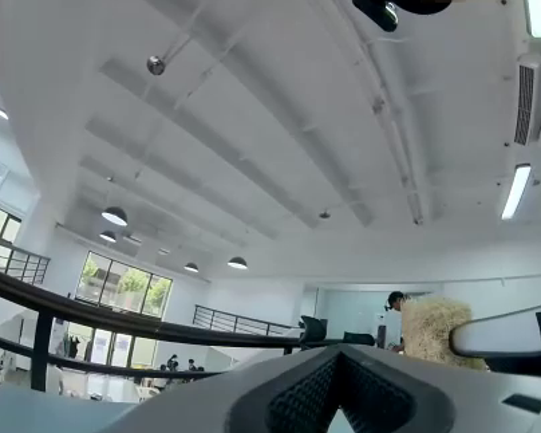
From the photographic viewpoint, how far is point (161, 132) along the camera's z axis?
3.45 metres

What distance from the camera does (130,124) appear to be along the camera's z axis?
3.30 metres

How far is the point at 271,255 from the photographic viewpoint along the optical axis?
19.928 feet

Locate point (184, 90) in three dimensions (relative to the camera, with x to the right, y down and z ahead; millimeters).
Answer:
(-1285, -1880, 2720)

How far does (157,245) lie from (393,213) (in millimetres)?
6991

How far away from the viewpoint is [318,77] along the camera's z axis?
223.7 cm

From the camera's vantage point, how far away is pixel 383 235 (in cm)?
422.0

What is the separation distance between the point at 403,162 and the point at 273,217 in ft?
11.45

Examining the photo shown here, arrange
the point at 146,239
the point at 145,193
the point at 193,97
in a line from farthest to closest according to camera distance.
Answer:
1. the point at 146,239
2. the point at 145,193
3. the point at 193,97

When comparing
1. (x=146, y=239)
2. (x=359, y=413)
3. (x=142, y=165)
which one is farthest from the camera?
(x=146, y=239)

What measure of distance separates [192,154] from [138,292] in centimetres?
520.2

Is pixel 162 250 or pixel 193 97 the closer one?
pixel 193 97

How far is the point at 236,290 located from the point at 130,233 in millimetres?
3844

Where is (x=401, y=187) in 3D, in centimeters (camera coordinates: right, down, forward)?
(224.2, -57.6, 309.5)

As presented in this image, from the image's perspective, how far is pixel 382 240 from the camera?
13.706 ft

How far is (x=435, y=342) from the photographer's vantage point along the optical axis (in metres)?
0.11

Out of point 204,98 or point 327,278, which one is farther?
point 327,278

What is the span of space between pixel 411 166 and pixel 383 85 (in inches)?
53.71

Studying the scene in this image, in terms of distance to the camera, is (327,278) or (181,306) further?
(181,306)

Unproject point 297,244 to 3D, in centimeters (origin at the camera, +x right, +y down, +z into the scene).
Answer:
(78.1, 79.8, 566.8)

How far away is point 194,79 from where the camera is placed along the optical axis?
8.325ft

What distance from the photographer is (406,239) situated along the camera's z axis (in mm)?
3805

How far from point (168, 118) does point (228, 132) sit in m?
1.01
